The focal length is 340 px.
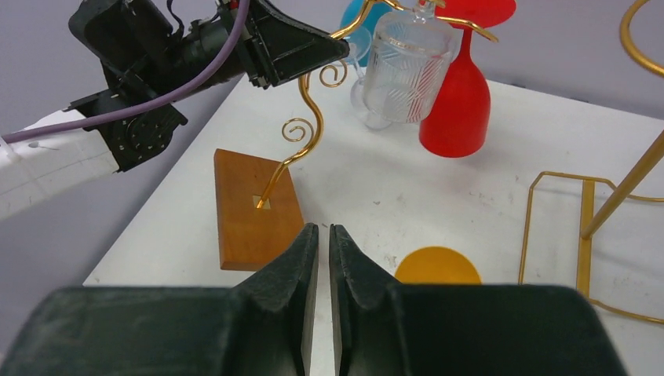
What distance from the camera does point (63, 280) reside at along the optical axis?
0.658 metres

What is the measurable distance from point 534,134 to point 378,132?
0.241m

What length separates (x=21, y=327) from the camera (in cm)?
3.1

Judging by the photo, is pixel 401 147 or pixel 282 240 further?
pixel 401 147

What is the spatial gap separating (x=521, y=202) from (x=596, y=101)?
8.00 inches

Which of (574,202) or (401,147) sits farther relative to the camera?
(401,147)

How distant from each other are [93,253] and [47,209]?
13.9 cm

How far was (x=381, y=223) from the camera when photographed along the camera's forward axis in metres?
0.529

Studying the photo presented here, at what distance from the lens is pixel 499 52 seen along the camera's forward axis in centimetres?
53.0

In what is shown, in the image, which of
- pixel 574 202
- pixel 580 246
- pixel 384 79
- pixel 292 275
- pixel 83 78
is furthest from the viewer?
pixel 83 78

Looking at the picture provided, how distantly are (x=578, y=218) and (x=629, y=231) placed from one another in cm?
5.3

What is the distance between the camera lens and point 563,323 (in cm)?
3.2

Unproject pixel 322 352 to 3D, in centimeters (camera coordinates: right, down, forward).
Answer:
(-1.2, 22.9, 47.2)

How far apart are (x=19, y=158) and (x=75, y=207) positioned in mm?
418

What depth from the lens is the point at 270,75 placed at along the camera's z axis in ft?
1.120

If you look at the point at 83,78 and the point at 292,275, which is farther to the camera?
the point at 83,78

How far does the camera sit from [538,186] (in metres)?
0.476

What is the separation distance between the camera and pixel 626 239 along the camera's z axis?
41.6cm

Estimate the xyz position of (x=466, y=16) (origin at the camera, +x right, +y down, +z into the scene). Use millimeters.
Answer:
(116, -147, 291)

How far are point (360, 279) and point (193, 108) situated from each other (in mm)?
750

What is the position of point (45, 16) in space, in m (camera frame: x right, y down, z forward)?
(-0.419, -0.252, 0.490)

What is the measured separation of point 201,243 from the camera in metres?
0.623

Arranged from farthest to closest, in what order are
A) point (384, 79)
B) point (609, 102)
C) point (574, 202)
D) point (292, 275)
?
point (609, 102), point (574, 202), point (384, 79), point (292, 275)
